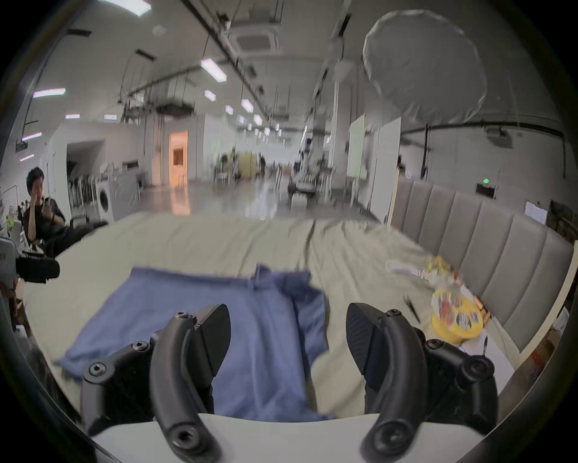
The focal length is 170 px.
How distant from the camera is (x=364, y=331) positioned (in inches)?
2.51

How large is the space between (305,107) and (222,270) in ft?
26.494

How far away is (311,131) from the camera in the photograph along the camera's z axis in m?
6.429

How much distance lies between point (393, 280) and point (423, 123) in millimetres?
1126

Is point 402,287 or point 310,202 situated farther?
point 310,202

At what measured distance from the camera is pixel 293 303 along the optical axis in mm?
407

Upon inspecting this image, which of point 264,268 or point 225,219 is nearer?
point 264,268

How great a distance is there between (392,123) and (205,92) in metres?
7.289

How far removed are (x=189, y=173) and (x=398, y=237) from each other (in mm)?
7609

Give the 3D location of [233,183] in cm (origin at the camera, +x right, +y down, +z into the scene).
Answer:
(-207.3, -179.0, 600.4)

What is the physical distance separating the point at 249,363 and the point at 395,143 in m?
3.023

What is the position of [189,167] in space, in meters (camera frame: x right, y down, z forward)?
(-4.220, -2.708, 6.086)

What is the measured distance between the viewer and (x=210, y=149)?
6208mm

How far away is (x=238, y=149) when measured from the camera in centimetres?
678.1

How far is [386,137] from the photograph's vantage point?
2420 millimetres

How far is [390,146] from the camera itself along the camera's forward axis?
2285 millimetres

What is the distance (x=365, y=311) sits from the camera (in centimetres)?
6.9

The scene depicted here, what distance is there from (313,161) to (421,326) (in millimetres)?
4180

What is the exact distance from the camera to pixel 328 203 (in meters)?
3.968

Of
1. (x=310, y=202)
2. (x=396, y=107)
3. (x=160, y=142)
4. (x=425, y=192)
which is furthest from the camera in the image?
(x=160, y=142)

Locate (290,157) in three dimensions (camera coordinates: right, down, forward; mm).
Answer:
(58, -3219, 7007)

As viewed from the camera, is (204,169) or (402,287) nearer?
(402,287)

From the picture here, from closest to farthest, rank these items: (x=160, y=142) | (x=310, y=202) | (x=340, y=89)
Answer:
(x=310, y=202)
(x=340, y=89)
(x=160, y=142)
